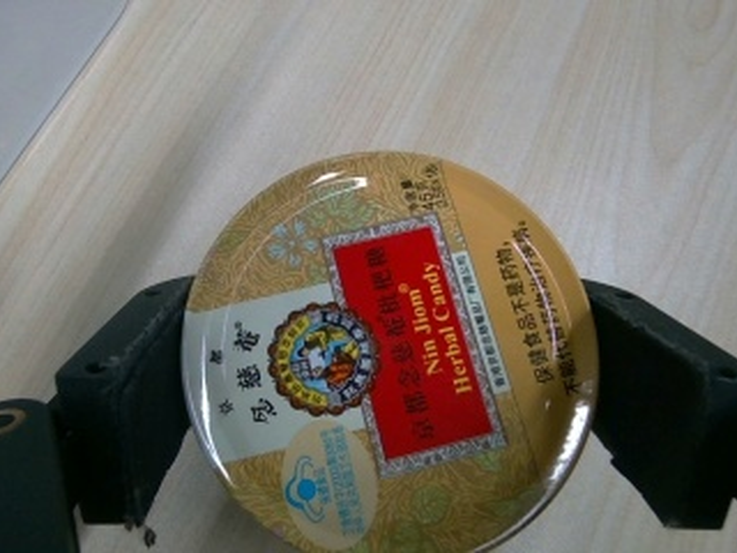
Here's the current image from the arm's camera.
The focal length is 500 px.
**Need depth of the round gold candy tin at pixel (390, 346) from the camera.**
about 8.0 centimeters

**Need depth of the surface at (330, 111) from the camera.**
about 14.2 centimeters

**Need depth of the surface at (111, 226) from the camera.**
about 12.7 centimeters

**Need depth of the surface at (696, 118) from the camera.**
about 15.6 centimeters

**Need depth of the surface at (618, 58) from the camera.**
about 15.9 centimeters

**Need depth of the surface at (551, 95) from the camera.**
about 15.2 centimeters

